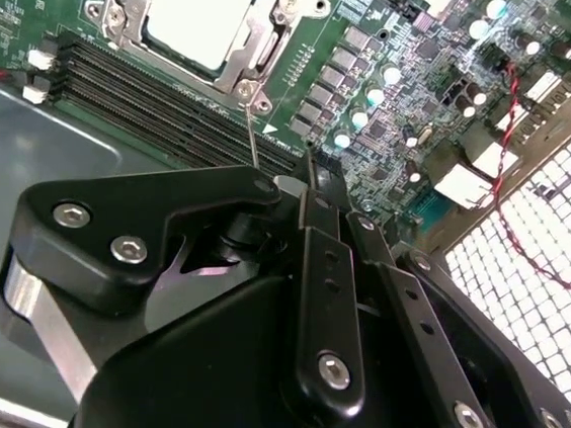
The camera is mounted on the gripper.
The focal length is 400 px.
Could you check which is nearer to the camera, the spot at (x=55, y=116) or the spot at (x=479, y=103)? spot at (x=479, y=103)
What is the depth value of the spot at (x=120, y=378)? I need it in inches. 2.2
Depth reading at the spot at (x=150, y=61)? I need it in inches. 7.8
Estimate the extra distance from the camera to the spot at (x=549, y=51) compared with the spot at (x=259, y=234). I need it in inches. 2.6
Where along the depth axis is the spot at (x=315, y=171), counting from the camera? I need it in inches. 5.8
